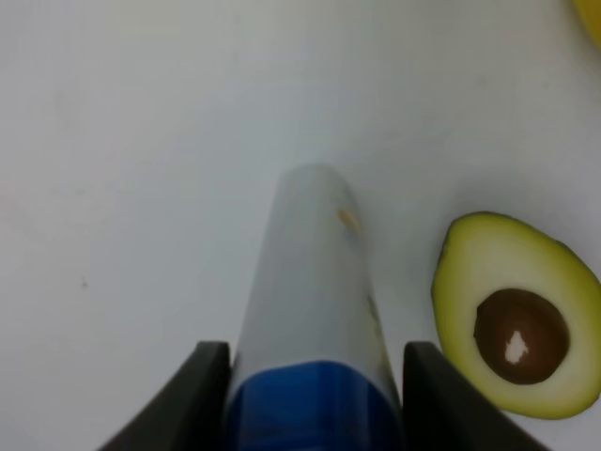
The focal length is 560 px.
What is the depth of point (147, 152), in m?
0.238
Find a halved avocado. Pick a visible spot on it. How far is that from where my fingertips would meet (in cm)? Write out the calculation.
Where the fingertips would meet: at (322, 374), depth ≈ 12.0 cm
Halved avocado: at (511, 316), depth ≈ 21.6 cm
Ahead = object depth − fingertip depth = 21.6 − 12.0 = 9.6 cm
Right of the fingertips ≈ 7.5 cm
Down from the fingertips ≈ 0.2 cm
Total distance = √(ahead² + right² + down²) = √(9.6² + 7.5² + 0.2²) = 12.2 cm
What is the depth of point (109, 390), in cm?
27.7
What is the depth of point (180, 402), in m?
0.091
